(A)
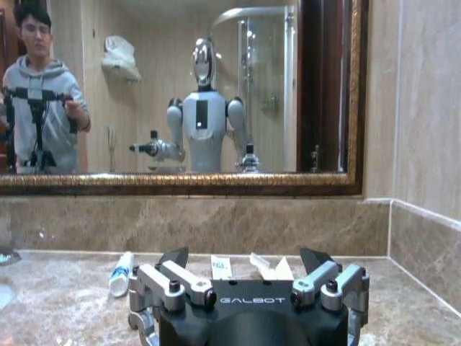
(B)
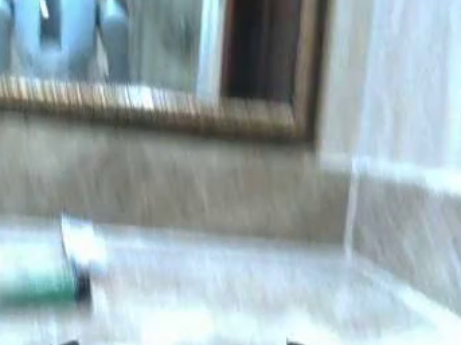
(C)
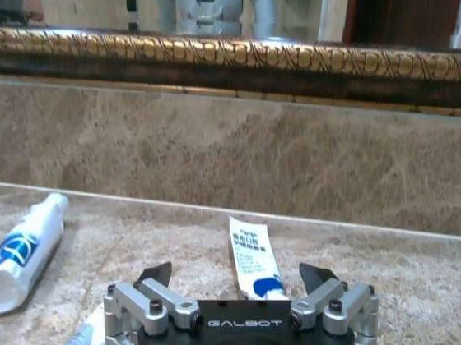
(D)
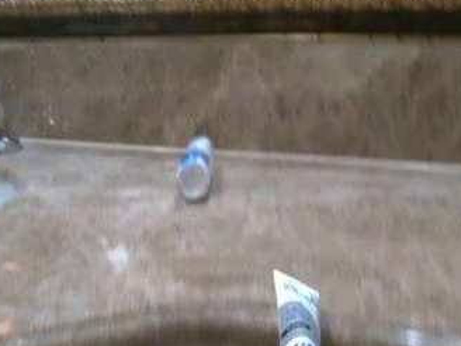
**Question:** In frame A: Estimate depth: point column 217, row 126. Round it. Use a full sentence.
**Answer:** The distance between the camera and point column 217, row 126 comes out to 55in.

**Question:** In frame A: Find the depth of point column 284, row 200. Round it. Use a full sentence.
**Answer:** By my estimate, point column 284, row 200 is 26in from the camera.

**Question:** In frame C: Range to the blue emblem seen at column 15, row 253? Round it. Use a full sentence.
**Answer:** Relative to the camera, the blue emblem seen at column 15, row 253 sits at a depth of 9in.

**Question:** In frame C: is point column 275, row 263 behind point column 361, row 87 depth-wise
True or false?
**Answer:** false

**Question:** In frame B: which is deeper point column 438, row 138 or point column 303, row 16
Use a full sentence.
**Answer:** Of the two, point column 438, row 138 and point column 303, row 16, the farther is point column 303, row 16.

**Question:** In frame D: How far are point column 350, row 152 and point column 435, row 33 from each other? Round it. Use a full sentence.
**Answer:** The direct distance between point column 350, row 152 and point column 435, row 33 works out to 6in.

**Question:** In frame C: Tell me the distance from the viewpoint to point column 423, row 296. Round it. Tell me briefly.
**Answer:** The depth at point column 423, row 296 is 11in.

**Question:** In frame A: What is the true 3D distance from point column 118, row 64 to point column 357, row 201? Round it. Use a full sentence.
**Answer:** A straight line from point column 118, row 64 to point column 357, row 201 would be 87in long.

